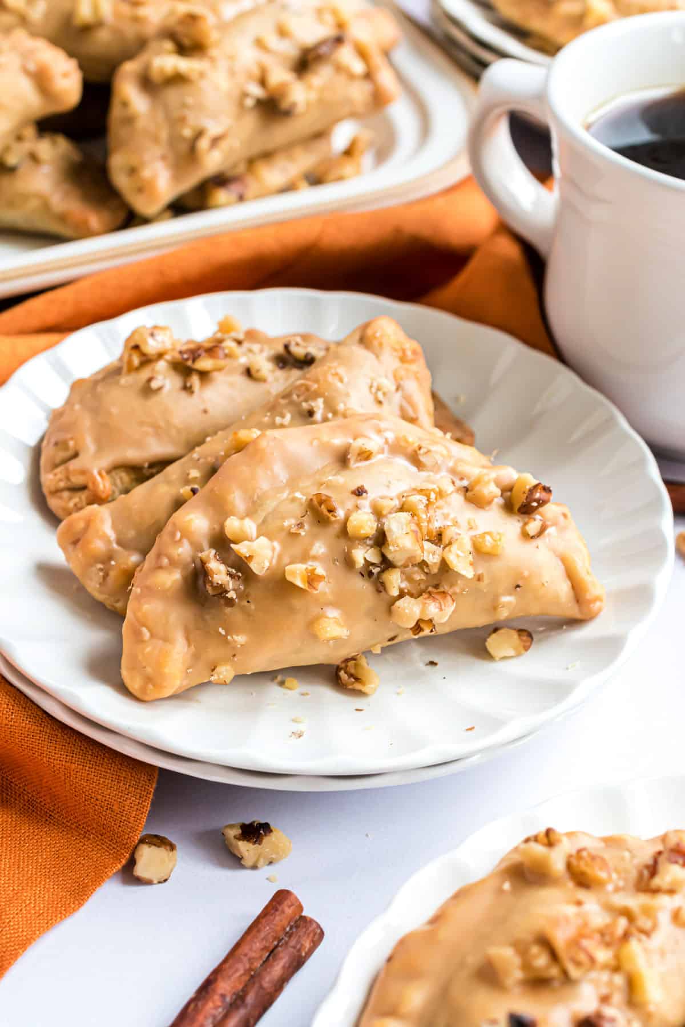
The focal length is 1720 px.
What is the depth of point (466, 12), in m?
0.687
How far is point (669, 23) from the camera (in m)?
0.543
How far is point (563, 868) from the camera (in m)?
0.366
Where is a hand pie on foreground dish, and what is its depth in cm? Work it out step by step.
Location: (344, 554)
Edges: (131, 595), (566, 513)
Size in the image = √((566 - 131)² + (595 - 513)²) = 443 px
Physical size ≈ 11.3 cm
Distance = focal length × physical size / size in the image = 1720 × 11.3 / 443 = 43.9 cm
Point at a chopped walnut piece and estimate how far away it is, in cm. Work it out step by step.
Location: (257, 843)
Edges: (221, 832), (291, 852)
Size in the image = √((291 - 221)² + (852 - 832)²) = 73 px
Physical size ≈ 1.8 cm
Distance = focal length × physical size / size in the image = 1720 × 1.8 / 73 = 42.4 cm
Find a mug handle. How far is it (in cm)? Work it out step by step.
Location: (503, 154)
Edges: (499, 61), (542, 255)
Size in the image = √((542 - 499)² + (255 - 61)²) = 199 px
Physical size ≈ 6.5 cm
Distance = focal length × physical size / size in the image = 1720 × 6.5 / 199 = 56.2 cm
